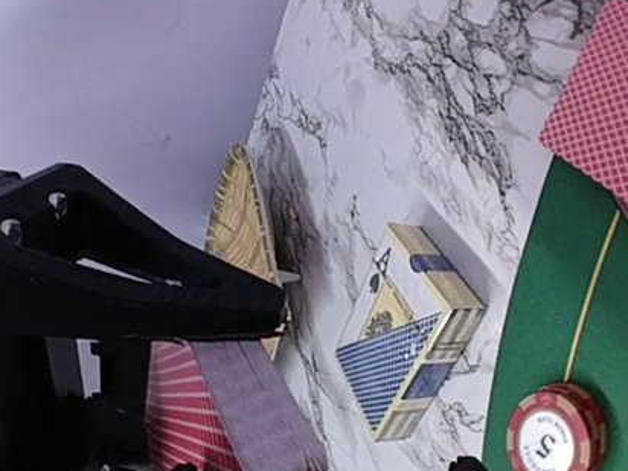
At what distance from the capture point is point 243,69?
0.552m

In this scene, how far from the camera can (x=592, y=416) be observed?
0.151 meters

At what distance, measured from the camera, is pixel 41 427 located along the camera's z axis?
0.490ft

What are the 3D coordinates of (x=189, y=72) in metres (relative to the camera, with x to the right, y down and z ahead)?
(-0.134, -0.175, 0.537)

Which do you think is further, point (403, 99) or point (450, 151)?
point (403, 99)

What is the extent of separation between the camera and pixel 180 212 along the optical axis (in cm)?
64.2

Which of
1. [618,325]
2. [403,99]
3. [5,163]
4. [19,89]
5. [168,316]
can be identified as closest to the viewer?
[168,316]

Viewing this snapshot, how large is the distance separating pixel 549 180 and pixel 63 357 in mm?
184

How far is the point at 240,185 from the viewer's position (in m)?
0.467

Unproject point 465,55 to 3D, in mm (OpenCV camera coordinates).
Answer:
(73, -87, 237)

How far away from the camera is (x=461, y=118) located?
23.8cm

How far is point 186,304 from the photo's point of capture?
10.3 centimetres

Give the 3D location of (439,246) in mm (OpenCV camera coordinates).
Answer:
(60, 5, 247)

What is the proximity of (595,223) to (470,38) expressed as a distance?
116mm

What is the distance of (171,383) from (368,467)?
0.209 meters

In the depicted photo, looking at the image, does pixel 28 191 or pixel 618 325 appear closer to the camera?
pixel 28 191

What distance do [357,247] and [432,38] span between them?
0.132m

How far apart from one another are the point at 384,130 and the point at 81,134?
0.386 meters

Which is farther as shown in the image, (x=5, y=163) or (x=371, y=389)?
(x=5, y=163)

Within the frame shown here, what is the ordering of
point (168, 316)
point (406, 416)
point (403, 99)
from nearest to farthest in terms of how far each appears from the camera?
point (168, 316), point (406, 416), point (403, 99)

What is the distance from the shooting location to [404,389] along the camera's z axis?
0.231 m

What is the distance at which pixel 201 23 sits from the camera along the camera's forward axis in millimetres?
506

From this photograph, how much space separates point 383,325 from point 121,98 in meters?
0.415
